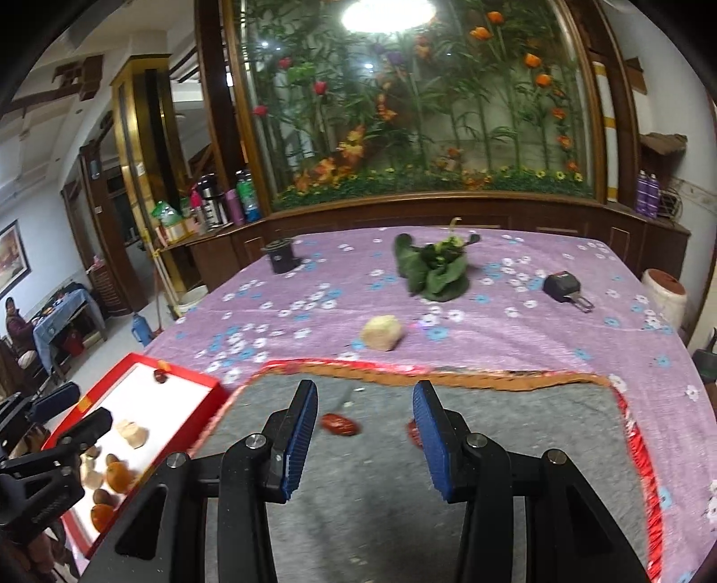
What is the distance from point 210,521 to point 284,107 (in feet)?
5.473

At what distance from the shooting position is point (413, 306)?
37.6 cm

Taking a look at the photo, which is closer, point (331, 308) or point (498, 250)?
point (331, 308)

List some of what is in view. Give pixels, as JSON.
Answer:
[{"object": "grey felt mat", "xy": [516, 449]}]

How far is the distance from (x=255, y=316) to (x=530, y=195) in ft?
4.145

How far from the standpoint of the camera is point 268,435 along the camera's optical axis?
0.083 meters

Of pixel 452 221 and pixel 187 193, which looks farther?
pixel 187 193

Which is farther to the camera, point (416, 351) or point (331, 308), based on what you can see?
point (331, 308)

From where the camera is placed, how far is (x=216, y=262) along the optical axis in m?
1.574

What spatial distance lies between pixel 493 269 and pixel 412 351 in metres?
0.246

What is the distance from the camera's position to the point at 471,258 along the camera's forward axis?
0.474 m

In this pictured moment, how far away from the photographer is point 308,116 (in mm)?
1148

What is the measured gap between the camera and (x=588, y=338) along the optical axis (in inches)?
9.82

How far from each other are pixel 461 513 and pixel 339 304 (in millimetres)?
327

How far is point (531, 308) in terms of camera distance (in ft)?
1.055

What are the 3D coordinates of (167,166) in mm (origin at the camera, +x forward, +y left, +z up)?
(1581, 1576, 1247)

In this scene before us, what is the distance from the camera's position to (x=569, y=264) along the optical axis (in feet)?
1.275

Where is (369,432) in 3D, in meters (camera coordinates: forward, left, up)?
(0.219, -0.007, -0.095)
